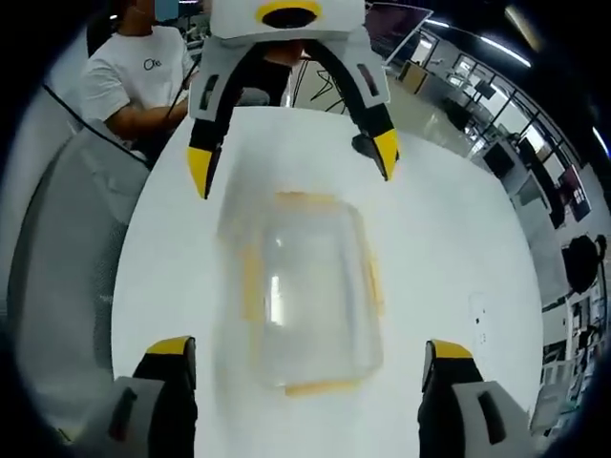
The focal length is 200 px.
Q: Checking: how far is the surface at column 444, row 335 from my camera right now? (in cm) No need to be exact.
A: 23 cm from the camera.
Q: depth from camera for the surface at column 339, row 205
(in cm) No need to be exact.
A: Maybe 29 cm.
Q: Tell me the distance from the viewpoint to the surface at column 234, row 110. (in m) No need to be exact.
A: 0.37 m or so.
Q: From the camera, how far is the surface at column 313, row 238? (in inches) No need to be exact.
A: Close to 10 in.
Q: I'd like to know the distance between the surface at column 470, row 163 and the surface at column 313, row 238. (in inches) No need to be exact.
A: Approximately 27 in.
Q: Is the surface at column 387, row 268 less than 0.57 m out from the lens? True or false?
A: True
